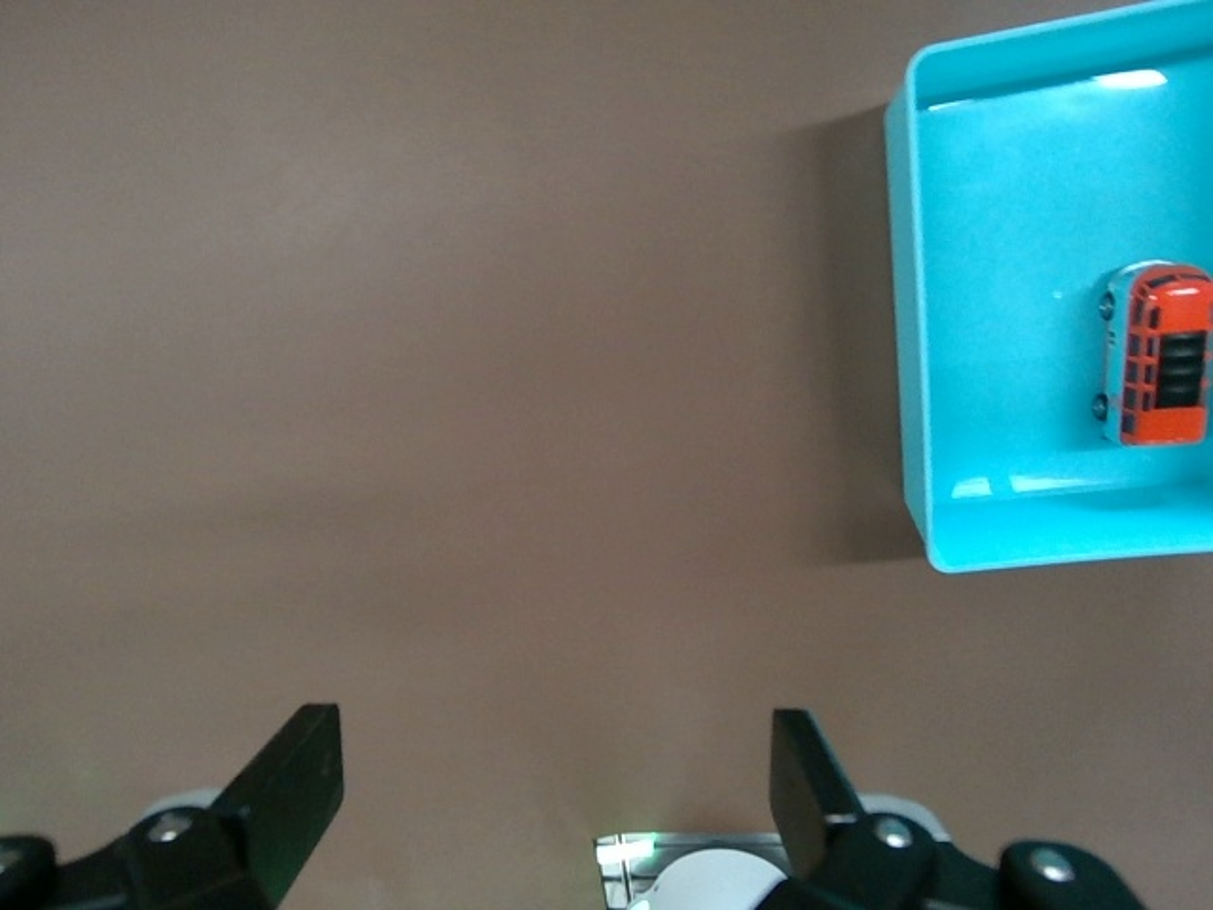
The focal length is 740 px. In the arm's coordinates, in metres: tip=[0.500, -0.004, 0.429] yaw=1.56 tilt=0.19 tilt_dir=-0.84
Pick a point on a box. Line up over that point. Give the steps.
Box: at (910, 340)
Where the gripper would land: (669, 401)
Gap right in the image ~ 0.162 m
Gap up in the image ~ 0.055 m
Image right, in the arm's axes = (cos(yaw), sin(yaw)) = (cos(1.56), sin(1.56)) = (0.011, 1.000)
Image up, in the arm's axes = (-sin(yaw), cos(yaw)) = (-1.000, 0.011)
Move = gap right * image right + gap up * image up = 0.162 * (0.011, 1.000) + 0.055 * (-1.000, 0.011) = (-0.053, 0.163) m
Goal = tip + move = (0.500, -0.004) + (-0.053, 0.163) = (0.447, 0.159) m
Length of the move = sqrt((-0.053)**2 + 0.163**2) = 0.171 m
Lined up already (within 0.02 m)? 0.171 >= 0.02, so no
